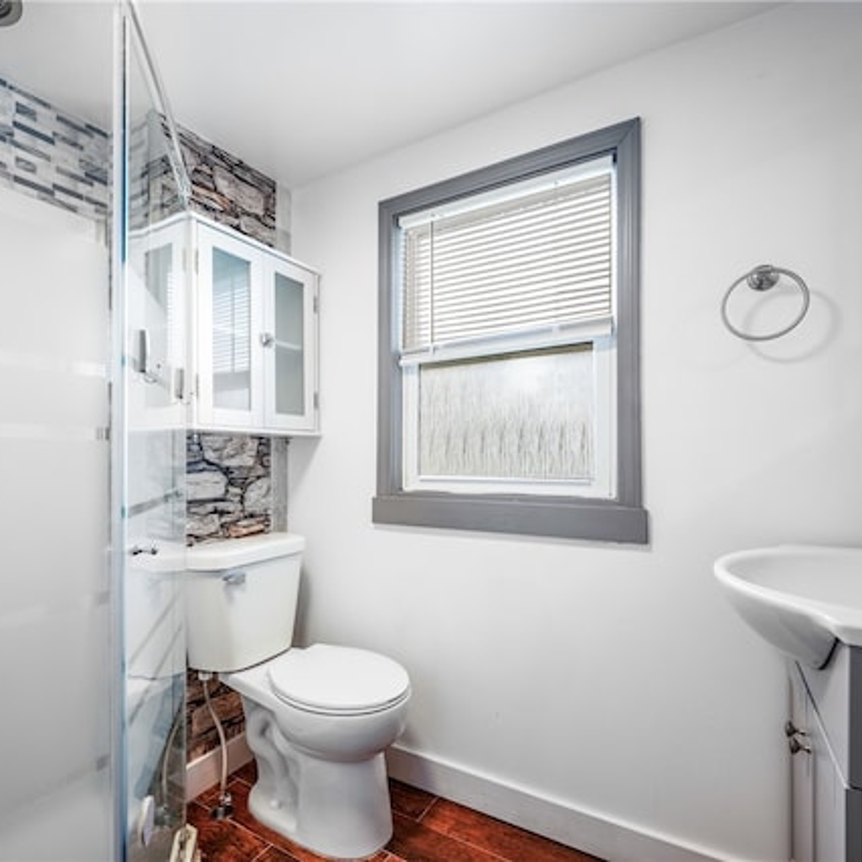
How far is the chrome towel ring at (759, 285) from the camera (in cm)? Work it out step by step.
Endpoints: (719, 303), (811, 303)
Real size ≈ 22.7 cm
Apparent size = 811 - 719 = 92 px
Focal length ≈ 510 px
Distance = focal length · real size / apparent size = 510 · 22.7 / 92 = 125.8 cm
